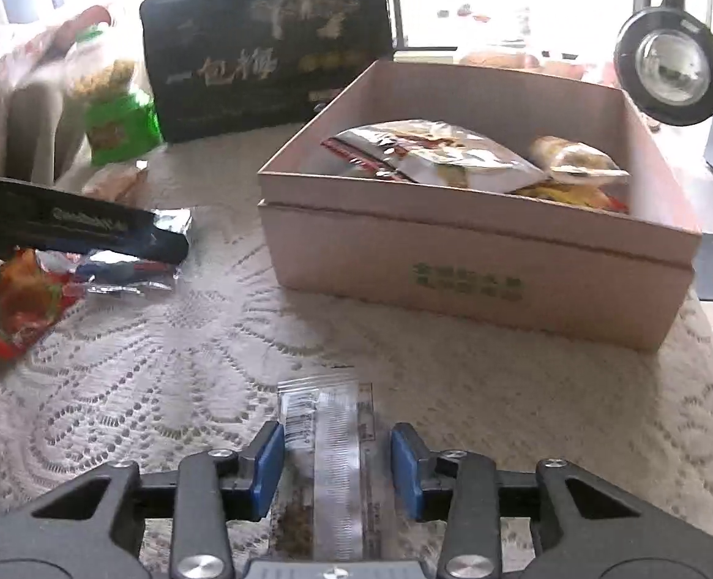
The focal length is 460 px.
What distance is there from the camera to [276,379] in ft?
0.636

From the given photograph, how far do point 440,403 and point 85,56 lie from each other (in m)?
0.453

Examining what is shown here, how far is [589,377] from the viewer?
0.580 ft

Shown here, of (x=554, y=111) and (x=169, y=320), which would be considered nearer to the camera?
(x=169, y=320)

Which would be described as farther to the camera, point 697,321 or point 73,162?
point 73,162

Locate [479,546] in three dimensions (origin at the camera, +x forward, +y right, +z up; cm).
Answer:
(6.0, 1.9, -3.9)

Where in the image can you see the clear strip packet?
[330,463]

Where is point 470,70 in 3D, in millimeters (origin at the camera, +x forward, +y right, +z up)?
(303, 85, 163)

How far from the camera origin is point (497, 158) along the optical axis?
22.8 centimetres

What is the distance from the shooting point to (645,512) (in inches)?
2.37

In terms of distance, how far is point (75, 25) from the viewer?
447mm

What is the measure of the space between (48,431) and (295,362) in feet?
0.429

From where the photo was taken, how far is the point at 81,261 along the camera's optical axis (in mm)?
262

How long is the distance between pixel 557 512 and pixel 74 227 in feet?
0.609

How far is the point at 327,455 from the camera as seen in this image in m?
0.140

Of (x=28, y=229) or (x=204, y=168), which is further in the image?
(x=204, y=168)

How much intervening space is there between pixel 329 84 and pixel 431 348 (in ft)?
0.960

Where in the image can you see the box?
(476,273)

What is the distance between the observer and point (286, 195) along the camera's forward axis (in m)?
0.198
